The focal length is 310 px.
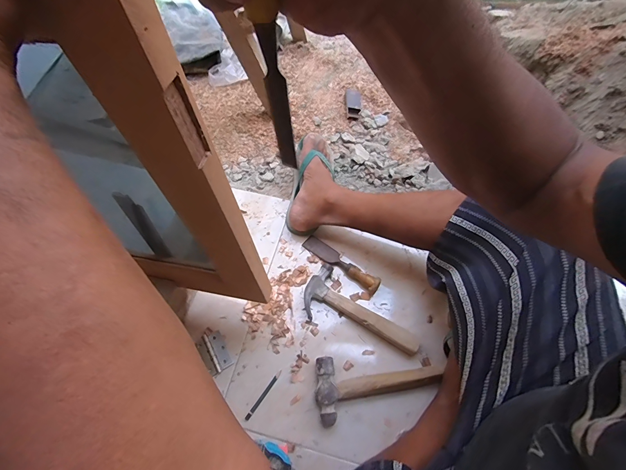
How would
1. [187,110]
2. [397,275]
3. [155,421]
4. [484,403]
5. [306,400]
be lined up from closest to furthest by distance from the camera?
[155,421]
[187,110]
[484,403]
[306,400]
[397,275]

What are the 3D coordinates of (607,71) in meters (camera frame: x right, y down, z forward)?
(0.697, -0.387, 0.737)

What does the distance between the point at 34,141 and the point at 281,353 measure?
545mm

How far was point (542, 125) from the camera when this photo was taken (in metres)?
0.26

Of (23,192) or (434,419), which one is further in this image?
(434,419)

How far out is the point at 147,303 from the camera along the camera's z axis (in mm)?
156

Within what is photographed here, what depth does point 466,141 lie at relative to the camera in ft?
0.81

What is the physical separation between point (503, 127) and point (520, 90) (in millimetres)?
29

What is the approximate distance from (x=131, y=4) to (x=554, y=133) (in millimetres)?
329

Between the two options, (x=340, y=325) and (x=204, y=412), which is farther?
(x=340, y=325)

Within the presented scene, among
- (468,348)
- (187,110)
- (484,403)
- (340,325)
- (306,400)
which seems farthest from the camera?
(340,325)

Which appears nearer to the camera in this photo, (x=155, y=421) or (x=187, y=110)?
(x=155, y=421)

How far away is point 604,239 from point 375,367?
1.529 feet

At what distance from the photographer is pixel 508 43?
2.810 ft

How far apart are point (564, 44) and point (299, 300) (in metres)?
0.90

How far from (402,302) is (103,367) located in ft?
2.07

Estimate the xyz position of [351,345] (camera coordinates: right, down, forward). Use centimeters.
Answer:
(7.7, 22.3, 63.2)

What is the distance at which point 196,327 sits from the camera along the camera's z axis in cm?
63.8

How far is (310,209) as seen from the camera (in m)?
0.69

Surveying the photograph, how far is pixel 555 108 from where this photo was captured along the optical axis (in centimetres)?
26.4

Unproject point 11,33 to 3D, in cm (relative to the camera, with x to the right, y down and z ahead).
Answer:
(-17.0, -11.3, 17.6)

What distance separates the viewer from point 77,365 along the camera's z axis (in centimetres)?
11.9

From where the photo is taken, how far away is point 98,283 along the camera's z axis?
5.47 inches
